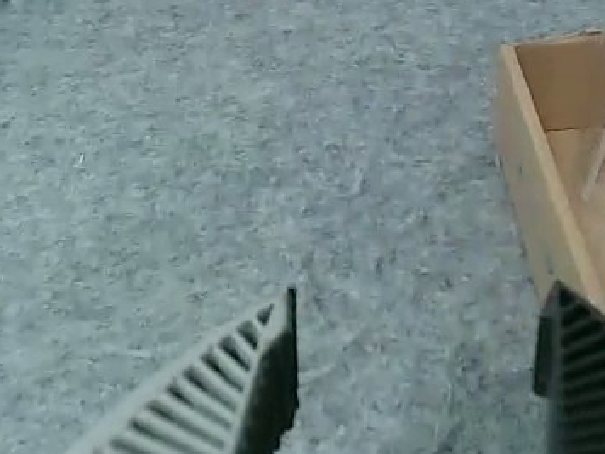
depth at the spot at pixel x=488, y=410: 25 centimeters
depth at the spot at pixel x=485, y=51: 36 centimeters
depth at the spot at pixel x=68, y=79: 38 centimeters
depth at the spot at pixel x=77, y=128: 36 centimeters
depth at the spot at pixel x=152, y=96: 37 centimeters
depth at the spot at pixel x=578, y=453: 9 centimeters
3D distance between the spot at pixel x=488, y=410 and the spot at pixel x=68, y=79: 25 centimeters
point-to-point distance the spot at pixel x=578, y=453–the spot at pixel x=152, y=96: 31 centimeters
